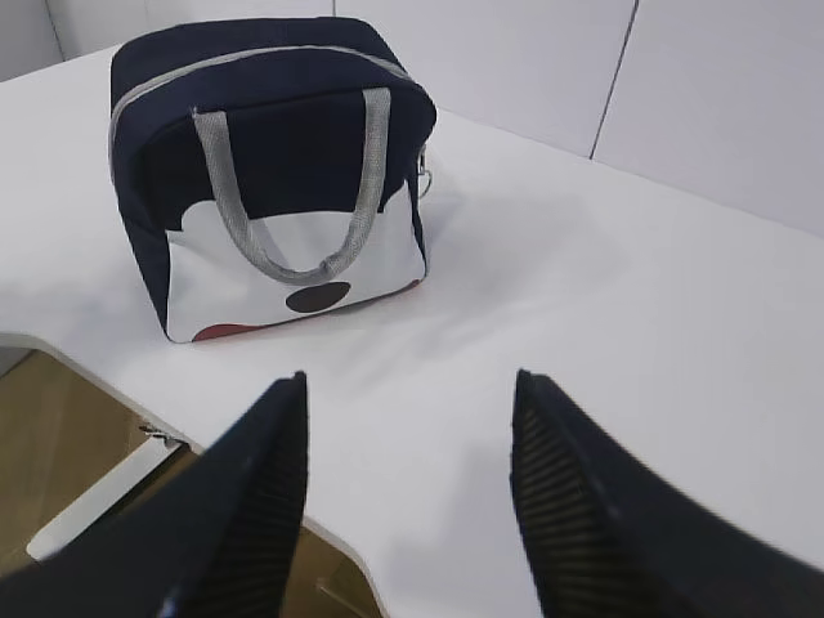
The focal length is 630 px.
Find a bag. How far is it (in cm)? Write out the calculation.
Location: (267, 138)
Endpoints: (119, 200), (431, 128)
Size in the image = √((431 − 119)² + (200 − 128)²) = 320 px
Physical size ≈ 22.6 cm
Depth = focal length × physical size / size in the image = 630 × 22.6 / 320 = 44.5 cm
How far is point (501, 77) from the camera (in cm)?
80.9
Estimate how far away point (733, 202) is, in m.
0.73
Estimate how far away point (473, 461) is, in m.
0.45
